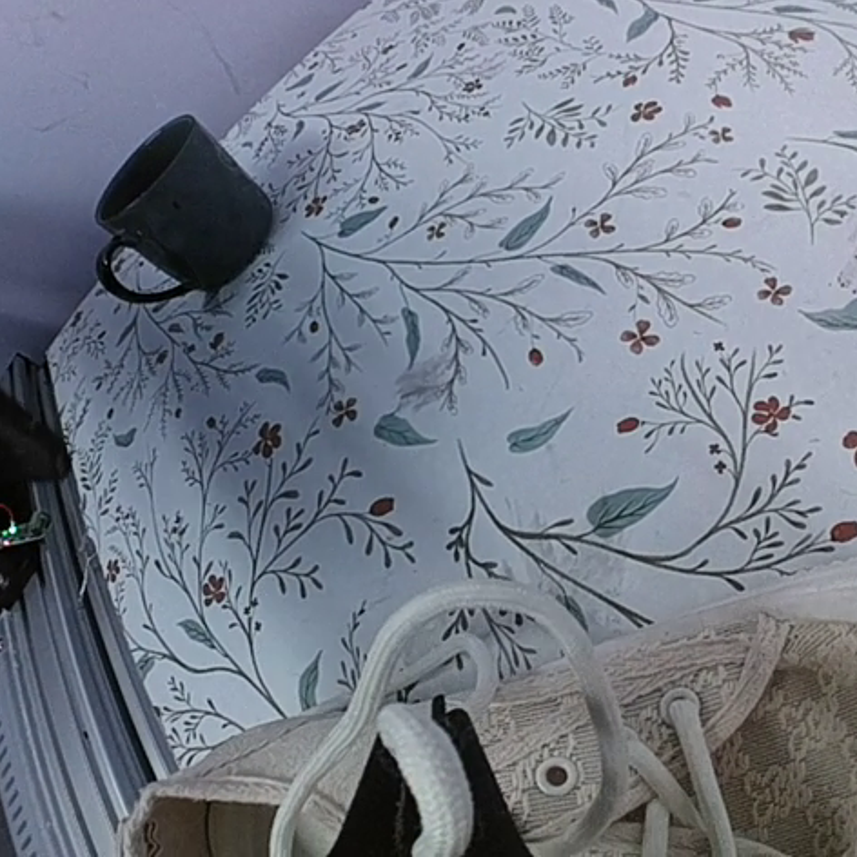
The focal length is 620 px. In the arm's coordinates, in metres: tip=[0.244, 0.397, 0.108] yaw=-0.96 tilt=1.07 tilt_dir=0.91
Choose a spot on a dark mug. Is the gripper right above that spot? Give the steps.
Dark mug: pixel (182, 211)
Where the gripper would land: (521, 737)
Gap right in the image ~ -0.174 m
Gap up in the image ~ 0.277 m
Image right, in the arm's axes = (cos(yaw), sin(yaw)) = (cos(-0.96), sin(-0.96)) = (0.574, -0.819)
Image up, in the arm's axes = (-sin(yaw), cos(yaw)) = (0.819, 0.574)
Move = gap right * image right + gap up * image up = -0.174 * (0.574, -0.819) + 0.277 * (0.819, 0.574) = (0.127, 0.302) m
Target = tip + move = (0.244, 0.397) + (0.127, 0.302) = (0.371, 0.699) m
Length of the move = sqrt(0.127**2 + 0.302**2) = 0.328 m
Lined up (within 0.02 m)? 0.328 >= 0.02, so no
